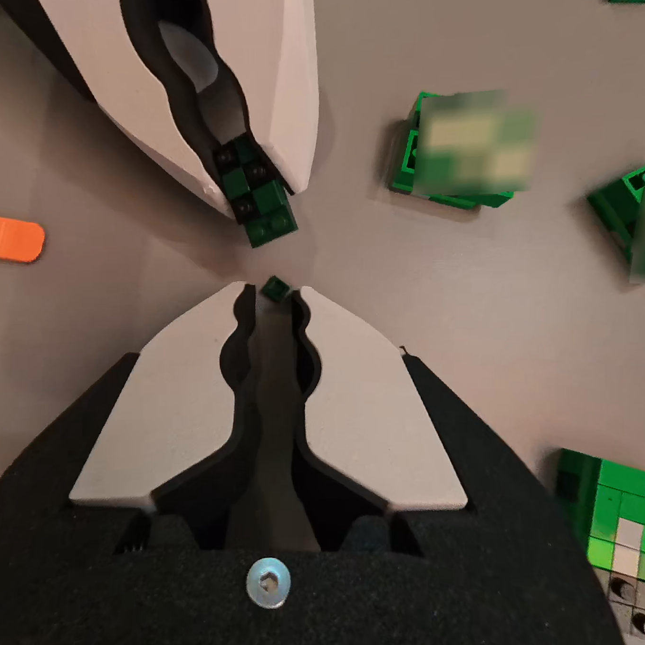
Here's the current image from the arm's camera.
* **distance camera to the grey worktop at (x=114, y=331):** 13.7 cm.
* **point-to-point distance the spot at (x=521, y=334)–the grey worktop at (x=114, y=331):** 15.5 cm.
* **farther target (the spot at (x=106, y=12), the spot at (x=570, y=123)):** The spot at (x=570, y=123).
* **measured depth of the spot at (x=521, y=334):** 15.7 cm.
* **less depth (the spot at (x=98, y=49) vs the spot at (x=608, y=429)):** The spot at (x=98, y=49).
